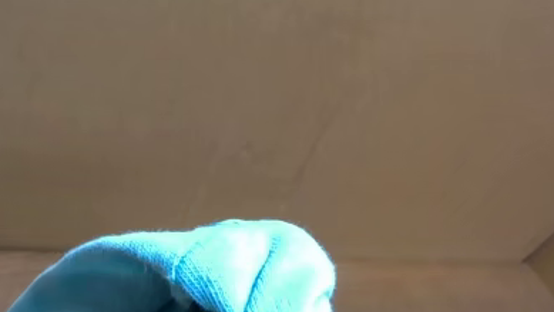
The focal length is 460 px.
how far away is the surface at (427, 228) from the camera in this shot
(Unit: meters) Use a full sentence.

The z-distance from the camera to the surface at (427, 228) is 0.881 meters.

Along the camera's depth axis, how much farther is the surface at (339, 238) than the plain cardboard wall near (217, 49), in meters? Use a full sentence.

Subtracting the depth of the plain cardboard wall near (217, 49) from that of the surface at (339, 238) gives 0.332 meters.

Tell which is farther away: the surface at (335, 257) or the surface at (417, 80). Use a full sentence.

Of the surface at (335, 257) and the surface at (417, 80), the more remote from the camera is the surface at (335, 257).

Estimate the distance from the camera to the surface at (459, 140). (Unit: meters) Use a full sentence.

The distance from the camera to the surface at (459, 140) comes out to 0.723 meters.

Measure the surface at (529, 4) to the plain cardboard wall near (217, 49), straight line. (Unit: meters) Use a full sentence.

As the crow flies, the surface at (529, 4) to the plain cardboard wall near (217, 49) is 0.387 meters.

